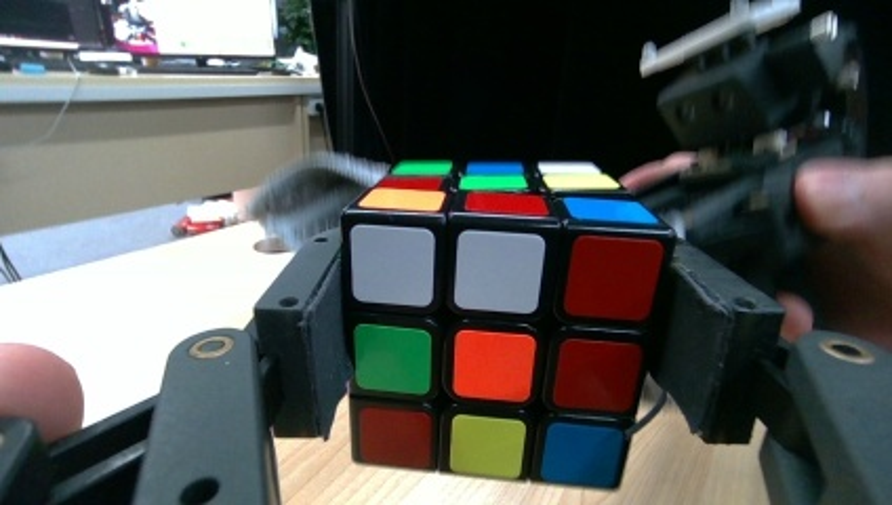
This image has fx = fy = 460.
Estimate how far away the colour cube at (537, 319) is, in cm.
8.6
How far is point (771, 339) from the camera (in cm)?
6.9
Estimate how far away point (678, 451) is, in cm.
26.6
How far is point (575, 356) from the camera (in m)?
0.09
